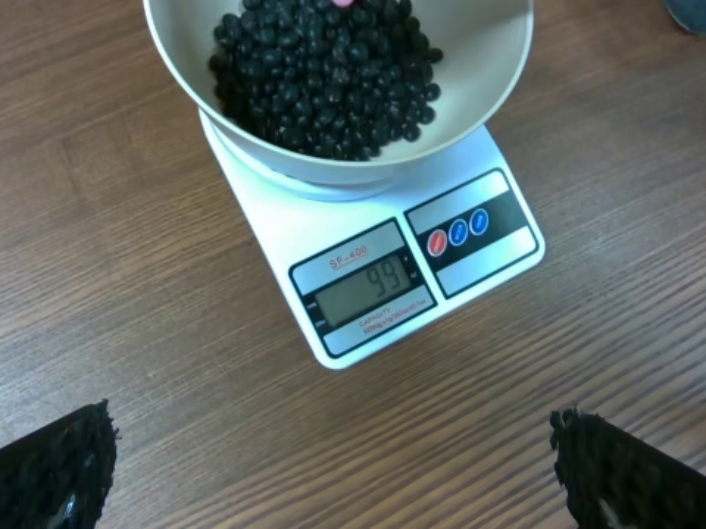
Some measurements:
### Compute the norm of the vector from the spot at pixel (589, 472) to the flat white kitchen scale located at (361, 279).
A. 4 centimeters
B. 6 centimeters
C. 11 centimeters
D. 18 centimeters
D

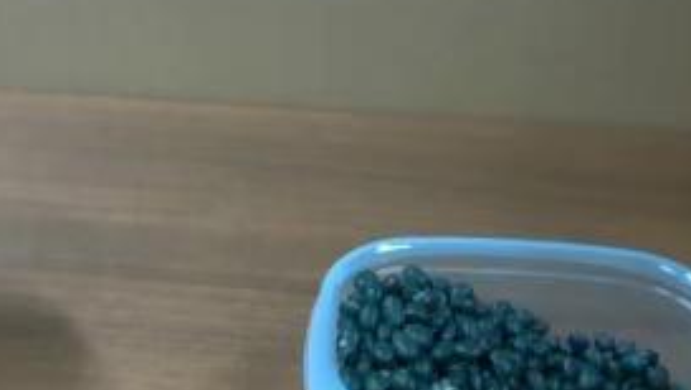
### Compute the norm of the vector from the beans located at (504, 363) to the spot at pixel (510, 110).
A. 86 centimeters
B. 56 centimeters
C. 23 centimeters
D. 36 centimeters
D

